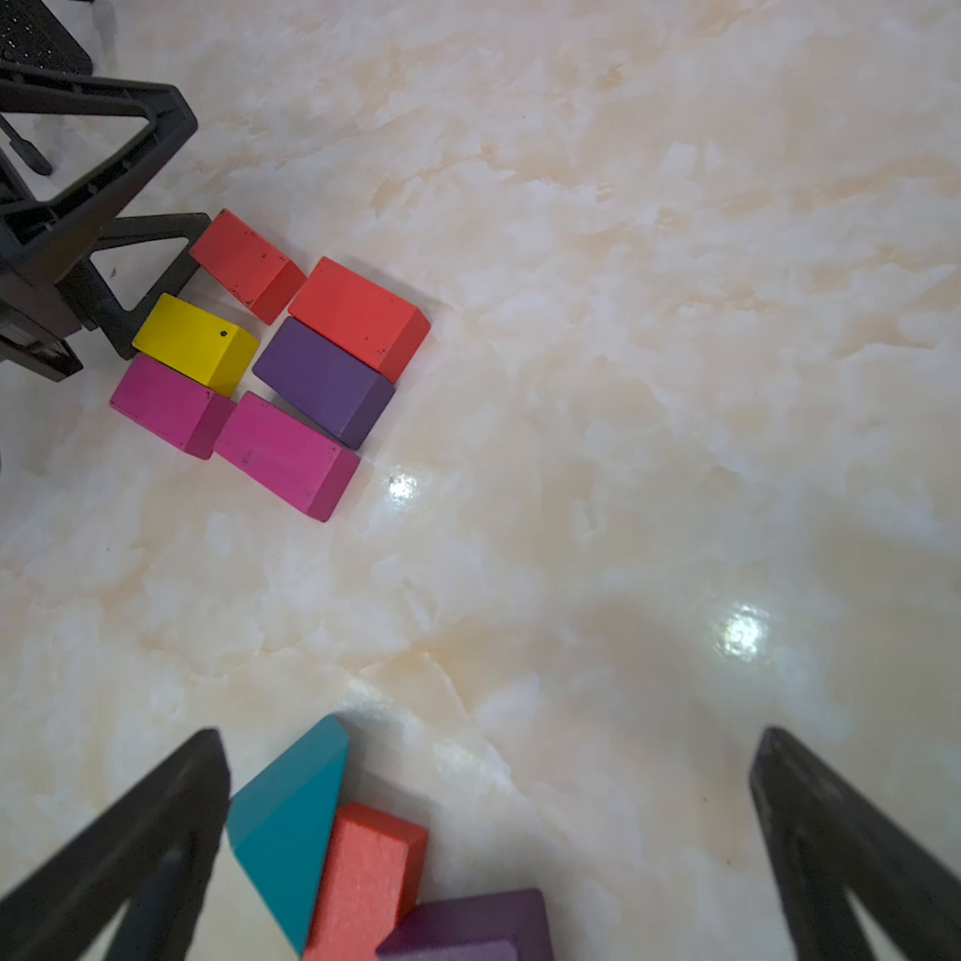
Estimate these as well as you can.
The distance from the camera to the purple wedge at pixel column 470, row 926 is 15 cm.
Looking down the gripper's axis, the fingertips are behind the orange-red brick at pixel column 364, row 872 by 3 cm.
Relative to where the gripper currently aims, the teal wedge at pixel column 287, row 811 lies 6 cm left and 7 cm down.
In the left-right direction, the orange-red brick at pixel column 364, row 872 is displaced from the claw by 4 cm left.
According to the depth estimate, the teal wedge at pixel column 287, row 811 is 16 cm from the camera.
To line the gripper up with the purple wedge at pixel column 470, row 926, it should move 1 cm left and 8 cm down.
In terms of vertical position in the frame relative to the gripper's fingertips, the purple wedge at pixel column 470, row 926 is further down.
